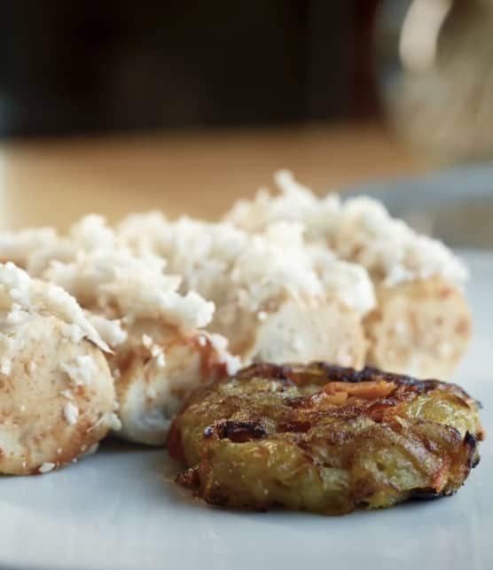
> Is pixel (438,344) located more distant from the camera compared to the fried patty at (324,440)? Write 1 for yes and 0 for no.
1
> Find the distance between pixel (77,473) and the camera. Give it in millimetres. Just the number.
370
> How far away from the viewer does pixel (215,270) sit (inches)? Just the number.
16.4
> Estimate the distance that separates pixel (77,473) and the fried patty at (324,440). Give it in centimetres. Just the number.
5.6
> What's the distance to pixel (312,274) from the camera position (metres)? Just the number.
0.420
